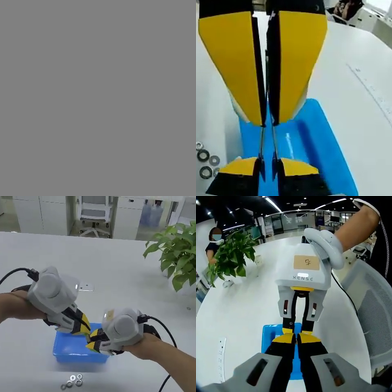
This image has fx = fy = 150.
Estimate depth: pixel (367, 178).
A: 0.22 m
B: 0.07 m
C: 0.13 m
=> A
Compared with pixel (277, 16), is pixel (354, 9) farther from the camera?
A: No
B: Yes
=> B
how far past pixel (343, 169) is pixel (350, 110), depth-wise
A: 0.09 m
B: 0.06 m
C: 0.16 m
D: 0.03 m
=> C
Give me the depth of pixel (291, 45).
A: 0.03 m
B: 0.04 m
C: 0.06 m
D: 0.08 m
=> C
